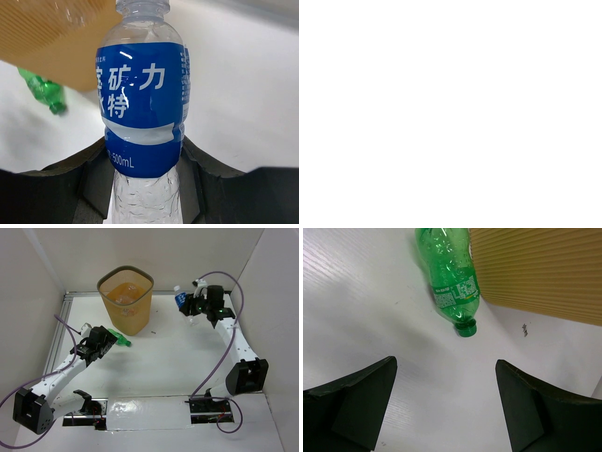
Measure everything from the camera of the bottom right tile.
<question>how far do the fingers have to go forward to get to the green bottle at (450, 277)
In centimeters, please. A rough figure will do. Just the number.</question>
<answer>11</answer>
